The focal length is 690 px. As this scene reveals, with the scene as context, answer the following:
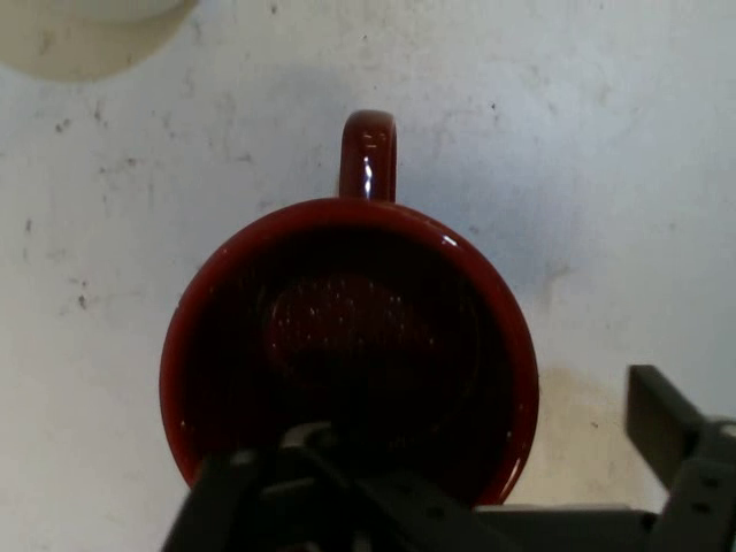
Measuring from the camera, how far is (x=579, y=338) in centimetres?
26.0

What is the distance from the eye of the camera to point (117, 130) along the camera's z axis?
0.27 meters

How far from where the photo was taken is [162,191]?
0.27m

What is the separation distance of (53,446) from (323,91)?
0.585ft

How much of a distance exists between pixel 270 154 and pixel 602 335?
0.465 feet

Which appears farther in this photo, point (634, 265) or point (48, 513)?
point (48, 513)

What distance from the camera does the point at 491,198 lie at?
0.850 feet

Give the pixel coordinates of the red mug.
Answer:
[351, 345]

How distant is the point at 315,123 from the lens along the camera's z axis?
0.26 m

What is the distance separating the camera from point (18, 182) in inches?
10.87

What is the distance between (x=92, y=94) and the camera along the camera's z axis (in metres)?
0.27

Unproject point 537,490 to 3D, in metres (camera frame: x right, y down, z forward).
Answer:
(0.064, 0.082, 0.266)

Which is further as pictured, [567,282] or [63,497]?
[63,497]

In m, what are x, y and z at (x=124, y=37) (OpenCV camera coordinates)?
(-0.093, -0.091, 0.268)

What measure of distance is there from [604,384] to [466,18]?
0.473ft

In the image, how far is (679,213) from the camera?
253 millimetres

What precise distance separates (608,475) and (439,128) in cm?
14.5
